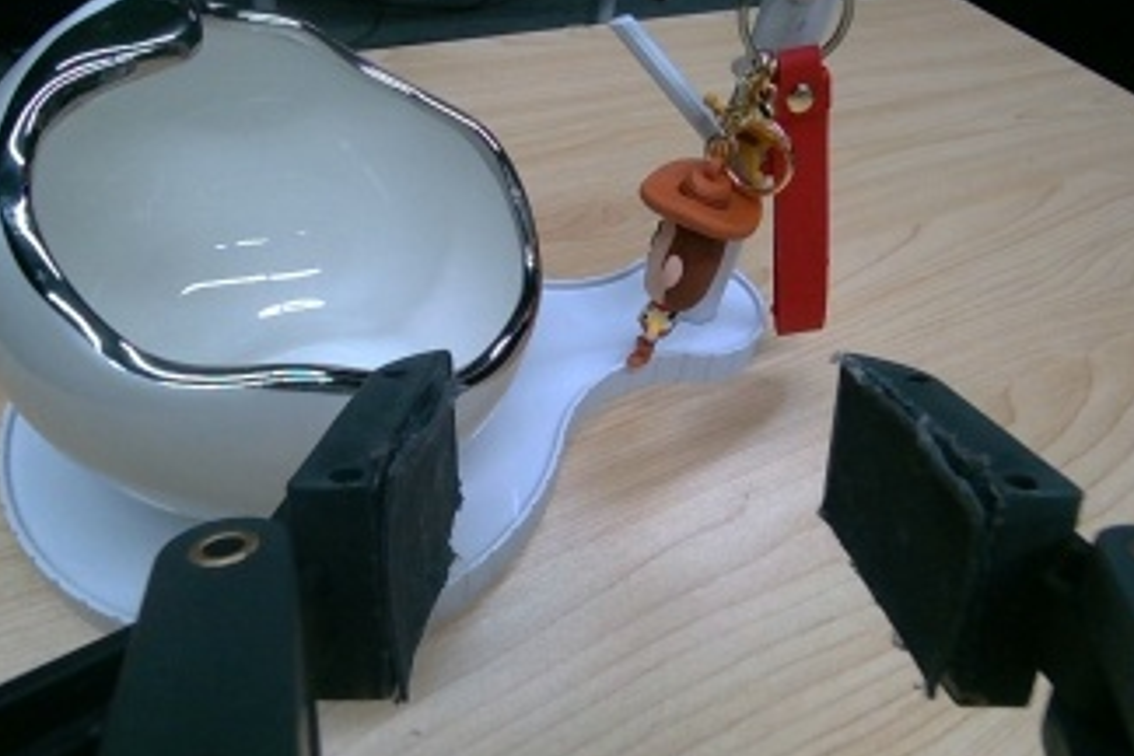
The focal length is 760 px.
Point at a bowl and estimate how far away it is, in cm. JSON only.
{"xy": [243, 229], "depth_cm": 23.0}
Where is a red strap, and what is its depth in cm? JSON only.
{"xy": [799, 257], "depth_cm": 25.5}
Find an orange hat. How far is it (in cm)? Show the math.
Pixel: (691, 194)
Edge pixels: (652, 173), (757, 220)
Apparent size = √((757 - 652)² + (220 - 173)²) = 115 px
Actual size ≈ 3.5 cm
Distance = focal length × actual size / apparent size = 760 × 3.5 / 115 = 23.1 cm
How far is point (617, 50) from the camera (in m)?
0.463
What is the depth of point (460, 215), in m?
0.239
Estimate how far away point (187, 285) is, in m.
0.221
